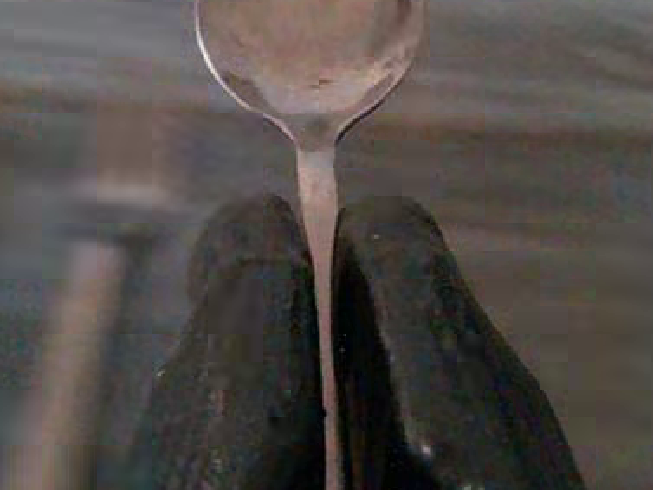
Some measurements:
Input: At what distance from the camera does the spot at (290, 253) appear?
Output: 7.8 cm
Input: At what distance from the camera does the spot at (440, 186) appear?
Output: 19.1 cm
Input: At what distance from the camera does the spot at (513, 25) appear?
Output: 25.8 cm
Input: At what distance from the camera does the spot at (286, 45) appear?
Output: 12.4 cm
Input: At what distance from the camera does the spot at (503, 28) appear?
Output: 25.6 cm
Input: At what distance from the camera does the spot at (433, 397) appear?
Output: 6.3 cm
